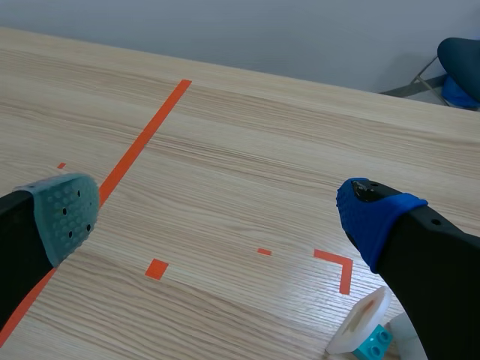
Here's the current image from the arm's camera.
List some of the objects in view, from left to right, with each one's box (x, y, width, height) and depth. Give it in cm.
- white plastic lid: [326, 286, 66, 68], 22.4 cm
- dark blue chair: [411, 38, 69, 68], 100.2 cm
- blue plastic bag: [442, 76, 38, 32], 121.0 cm

